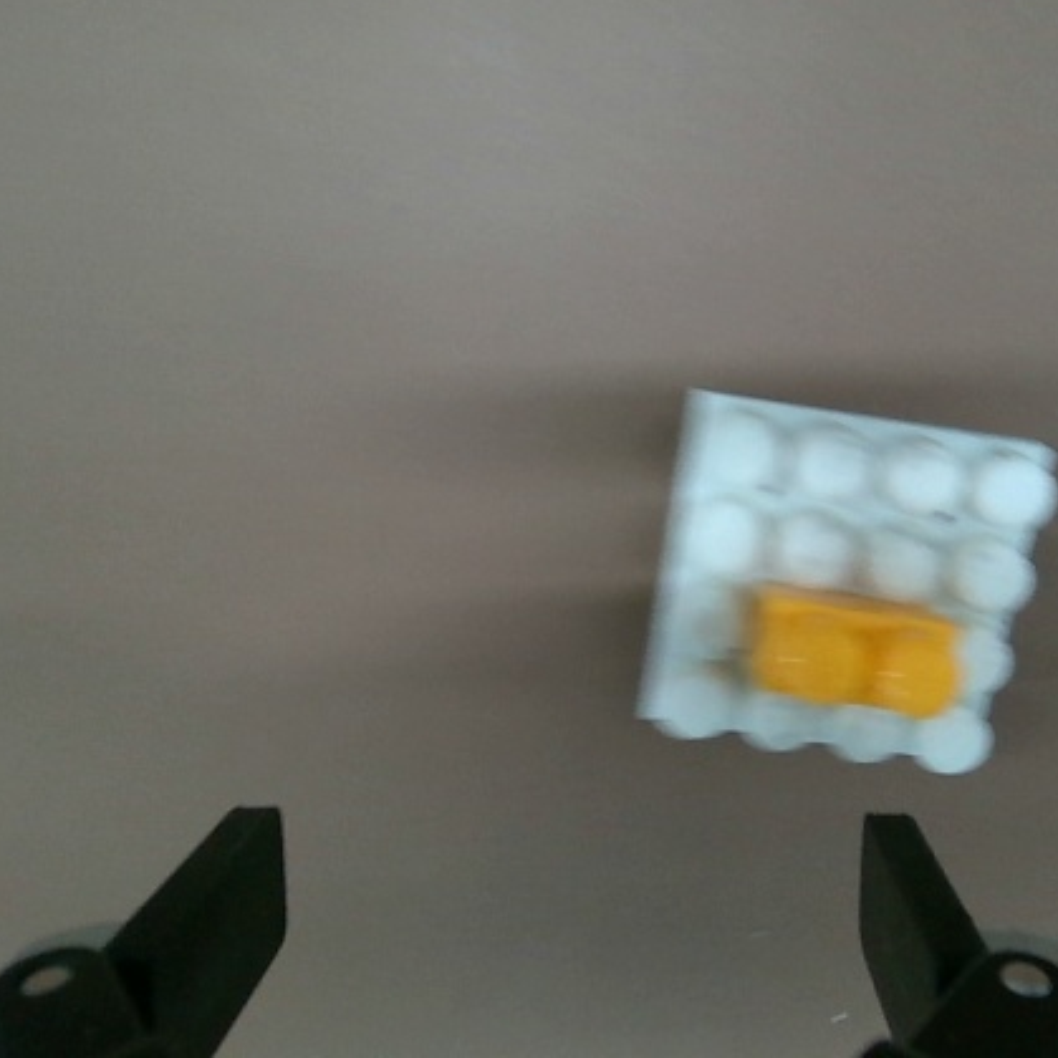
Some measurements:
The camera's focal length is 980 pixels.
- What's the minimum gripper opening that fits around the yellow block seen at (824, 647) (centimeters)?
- 3.4 cm
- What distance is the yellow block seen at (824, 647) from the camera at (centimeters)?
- 31.5 cm
